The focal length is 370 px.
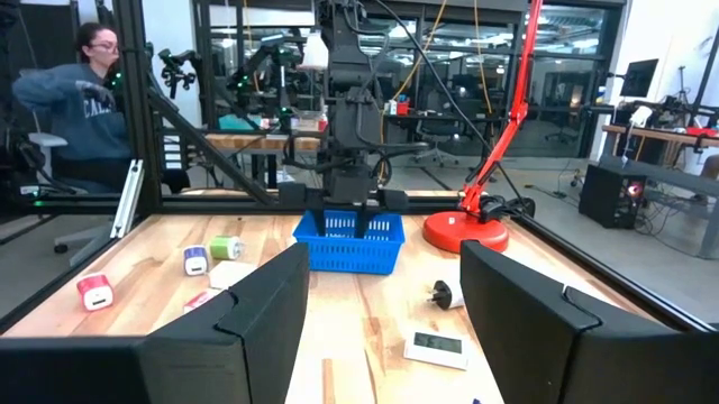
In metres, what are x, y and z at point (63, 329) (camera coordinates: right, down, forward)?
(-0.306, 0.137, 0.377)

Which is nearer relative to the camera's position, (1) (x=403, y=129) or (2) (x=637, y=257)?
(2) (x=637, y=257)

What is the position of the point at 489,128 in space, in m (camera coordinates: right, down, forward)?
(1.613, -0.857, 4.458)

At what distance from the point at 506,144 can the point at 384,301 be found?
406 mm

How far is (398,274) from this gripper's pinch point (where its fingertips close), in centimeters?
42.3

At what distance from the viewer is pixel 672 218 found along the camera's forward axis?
2969mm

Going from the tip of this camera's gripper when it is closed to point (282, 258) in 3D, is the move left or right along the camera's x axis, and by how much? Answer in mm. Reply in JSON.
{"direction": "left", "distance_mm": 29}

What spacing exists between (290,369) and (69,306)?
0.459m

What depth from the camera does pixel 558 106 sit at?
486.8 cm

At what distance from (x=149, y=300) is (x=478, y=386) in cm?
37.5

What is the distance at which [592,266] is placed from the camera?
544 mm

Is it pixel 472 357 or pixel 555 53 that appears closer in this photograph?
pixel 472 357

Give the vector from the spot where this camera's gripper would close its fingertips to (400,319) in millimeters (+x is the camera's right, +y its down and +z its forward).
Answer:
(39, 121, 311)

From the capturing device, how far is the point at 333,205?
1.917ft

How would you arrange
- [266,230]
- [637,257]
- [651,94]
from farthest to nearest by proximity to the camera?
1. [651,94]
2. [637,257]
3. [266,230]

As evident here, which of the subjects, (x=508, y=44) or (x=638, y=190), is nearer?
(x=638, y=190)

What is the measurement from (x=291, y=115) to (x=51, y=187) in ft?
4.194

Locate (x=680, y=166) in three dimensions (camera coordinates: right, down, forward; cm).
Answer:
(281.4, -27.7, 314.7)

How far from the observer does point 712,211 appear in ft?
8.344

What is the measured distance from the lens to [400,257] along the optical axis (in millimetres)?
571

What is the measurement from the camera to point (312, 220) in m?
0.594

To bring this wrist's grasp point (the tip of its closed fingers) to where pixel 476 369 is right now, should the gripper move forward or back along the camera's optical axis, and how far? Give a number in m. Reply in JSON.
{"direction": "forward", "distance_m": 0.238}

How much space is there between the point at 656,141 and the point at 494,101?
1893mm

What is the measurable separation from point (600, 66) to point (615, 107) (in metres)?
1.831

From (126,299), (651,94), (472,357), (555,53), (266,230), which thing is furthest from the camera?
(555,53)

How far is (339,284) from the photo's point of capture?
1.595 ft

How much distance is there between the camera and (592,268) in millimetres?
543
